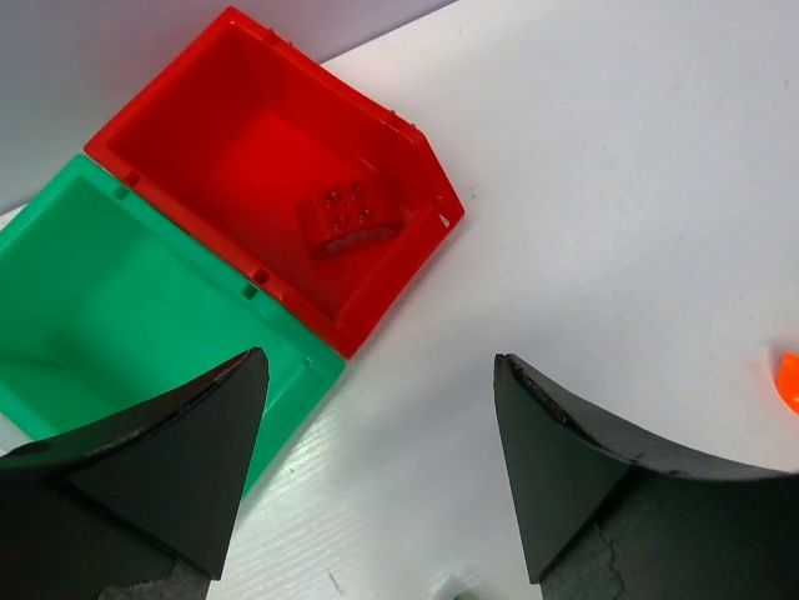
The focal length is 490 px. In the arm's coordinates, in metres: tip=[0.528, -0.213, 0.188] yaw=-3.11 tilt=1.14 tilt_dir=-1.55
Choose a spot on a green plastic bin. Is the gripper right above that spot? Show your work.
Green plastic bin: pixel (120, 309)
Where the gripper would land: (384, 399)
Error right in the picture ≈ -0.174 m
Error up in the picture ≈ 0.056 m
Picture right, in the arm's axes = (cos(yaw), sin(yaw)) = (cos(-3.11), sin(-3.11)) = (-1.000, -0.032)
Picture up, in the arm's axes = (-sin(yaw), cos(yaw)) = (0.032, -1.000)
Move = error right · picture right + error up · picture up = -0.174 · (-1.000, -0.032) + 0.056 · (0.032, -1.000) = (0.176, -0.050) m
New position = tip + move = (0.528, -0.213) + (0.176, -0.050) = (0.704, -0.263) m
Distance to move = √(0.176² + (-0.050)²) = 0.183 m
Lined up (within 0.02 m)? 0.183 ≥ 0.02, so no
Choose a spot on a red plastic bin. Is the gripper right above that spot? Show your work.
Red plastic bin: pixel (301, 180)
Where the gripper would land: (384, 399)
Error right in the picture ≈ -0.060 m
Error up in the picture ≈ 0.148 m
Picture right, in the arm's axes = (cos(yaw), sin(yaw)) = (cos(-3.11), sin(-3.11)) = (-1.000, -0.032)
Picture up, in the arm's axes = (-sin(yaw), cos(yaw)) = (0.032, -1.000)
Move = error right · picture right + error up · picture up = -0.060 · (-1.000, -0.032) + 0.148 · (0.032, -1.000) = (0.065, -0.146) m
New position = tip + move = (0.528, -0.213) + (0.065, -0.146) = (0.593, -0.359) m
Distance to move = √(0.065² + (-0.146)²) = 0.160 m
Lined up (within 0.02 m)? 0.160 ≥ 0.02, so no
